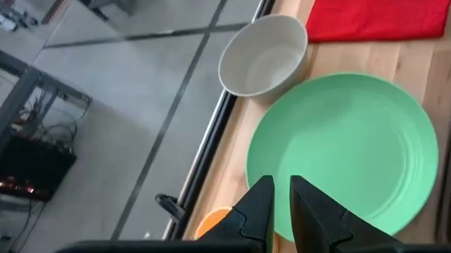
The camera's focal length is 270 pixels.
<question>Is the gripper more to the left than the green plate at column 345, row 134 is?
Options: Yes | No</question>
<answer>Yes</answer>
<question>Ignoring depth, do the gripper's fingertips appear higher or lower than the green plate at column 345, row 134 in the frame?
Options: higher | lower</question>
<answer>lower</answer>
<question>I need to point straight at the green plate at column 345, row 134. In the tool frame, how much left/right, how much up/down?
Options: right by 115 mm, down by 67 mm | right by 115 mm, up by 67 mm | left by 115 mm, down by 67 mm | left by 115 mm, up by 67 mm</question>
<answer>right by 115 mm, down by 67 mm</answer>
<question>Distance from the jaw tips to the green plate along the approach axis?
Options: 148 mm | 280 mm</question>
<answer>280 mm</answer>
